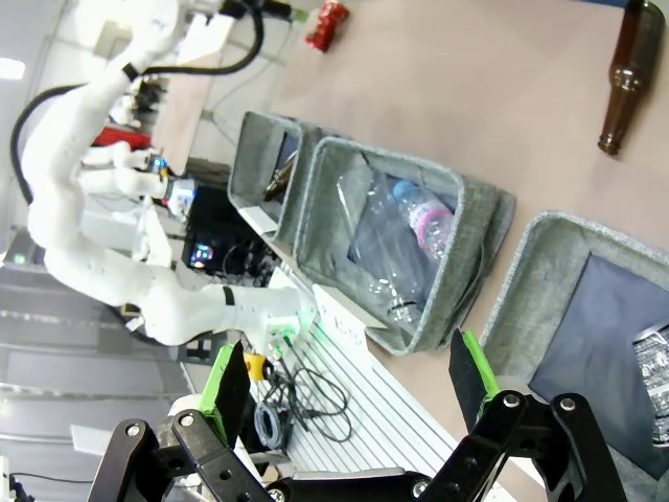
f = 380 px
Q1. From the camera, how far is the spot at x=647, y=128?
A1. about 29.3 cm

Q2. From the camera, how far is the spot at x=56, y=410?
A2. about 257.0 cm

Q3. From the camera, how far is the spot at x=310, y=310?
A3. about 92.6 cm

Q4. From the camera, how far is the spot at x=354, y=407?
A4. about 76.5 cm

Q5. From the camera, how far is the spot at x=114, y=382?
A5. about 314.9 cm

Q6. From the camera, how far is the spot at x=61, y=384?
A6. about 279.4 cm

